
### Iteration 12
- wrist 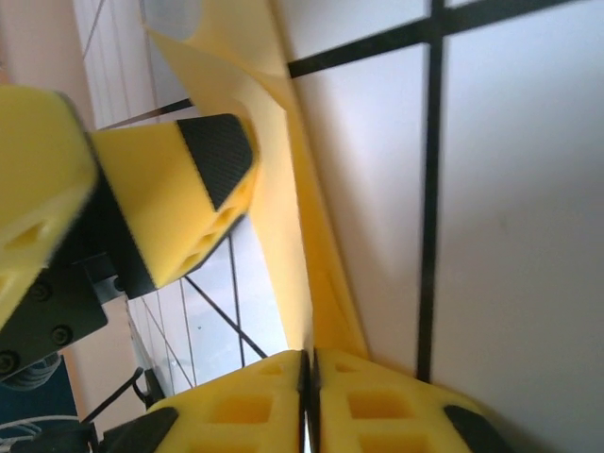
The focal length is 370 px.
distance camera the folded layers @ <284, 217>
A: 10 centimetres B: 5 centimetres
A: 10 centimetres
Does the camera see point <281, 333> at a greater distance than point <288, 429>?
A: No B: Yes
B: Yes
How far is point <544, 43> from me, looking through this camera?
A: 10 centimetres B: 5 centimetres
B: 5 centimetres
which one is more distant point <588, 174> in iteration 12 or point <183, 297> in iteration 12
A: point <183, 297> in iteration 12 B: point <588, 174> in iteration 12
A: point <183, 297> in iteration 12

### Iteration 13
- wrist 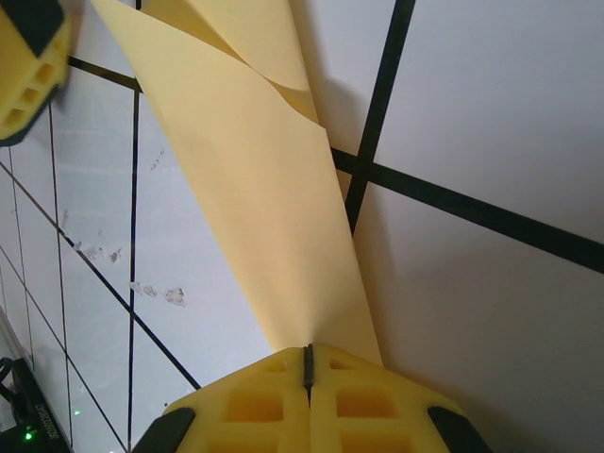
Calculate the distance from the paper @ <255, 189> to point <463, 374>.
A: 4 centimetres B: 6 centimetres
B: 6 centimetres
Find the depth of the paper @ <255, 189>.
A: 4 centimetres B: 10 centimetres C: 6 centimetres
B: 10 centimetres
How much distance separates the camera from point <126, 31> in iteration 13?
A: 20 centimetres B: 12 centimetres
B: 12 centimetres
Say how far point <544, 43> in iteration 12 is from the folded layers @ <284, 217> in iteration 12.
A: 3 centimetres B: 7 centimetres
B: 7 centimetres
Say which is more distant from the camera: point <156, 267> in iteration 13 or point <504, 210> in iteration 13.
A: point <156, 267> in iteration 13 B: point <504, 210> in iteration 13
A: point <156, 267> in iteration 13
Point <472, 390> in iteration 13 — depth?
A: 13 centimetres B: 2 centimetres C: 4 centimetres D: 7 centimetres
D: 7 centimetres
